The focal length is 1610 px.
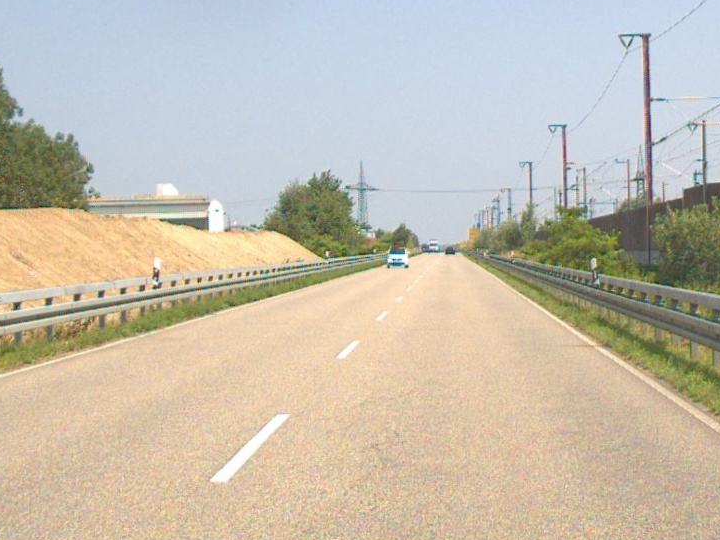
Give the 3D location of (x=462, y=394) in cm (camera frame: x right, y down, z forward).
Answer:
(107, 124, 1690)

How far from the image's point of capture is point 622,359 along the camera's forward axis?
22.1m

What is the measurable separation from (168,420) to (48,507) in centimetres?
478

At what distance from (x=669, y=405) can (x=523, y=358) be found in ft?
21.9

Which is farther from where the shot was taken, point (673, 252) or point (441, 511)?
point (673, 252)

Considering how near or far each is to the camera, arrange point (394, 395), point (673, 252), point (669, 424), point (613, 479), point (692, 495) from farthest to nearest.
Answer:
point (673, 252) > point (394, 395) > point (669, 424) > point (613, 479) > point (692, 495)

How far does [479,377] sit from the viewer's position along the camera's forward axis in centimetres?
1914

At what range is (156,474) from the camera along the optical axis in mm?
11004

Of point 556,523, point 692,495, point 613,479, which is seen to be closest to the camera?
point 556,523

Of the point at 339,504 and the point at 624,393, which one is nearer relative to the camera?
the point at 339,504

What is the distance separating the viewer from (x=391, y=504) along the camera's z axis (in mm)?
9755

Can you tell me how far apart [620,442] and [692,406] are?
312 centimetres

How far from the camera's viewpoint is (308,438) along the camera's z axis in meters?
13.0

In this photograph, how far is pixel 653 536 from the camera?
27.9 feet

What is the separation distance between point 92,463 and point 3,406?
452 cm

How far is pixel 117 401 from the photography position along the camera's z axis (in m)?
16.4

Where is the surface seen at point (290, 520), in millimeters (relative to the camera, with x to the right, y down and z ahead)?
(-387, 1342, 9167)

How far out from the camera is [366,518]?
30.2 ft

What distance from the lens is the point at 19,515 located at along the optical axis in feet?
31.1

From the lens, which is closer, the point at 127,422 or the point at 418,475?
the point at 418,475

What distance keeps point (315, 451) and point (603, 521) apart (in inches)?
143

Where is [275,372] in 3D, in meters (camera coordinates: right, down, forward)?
(-1.02, 1.19, 19.86)

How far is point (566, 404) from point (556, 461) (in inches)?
171
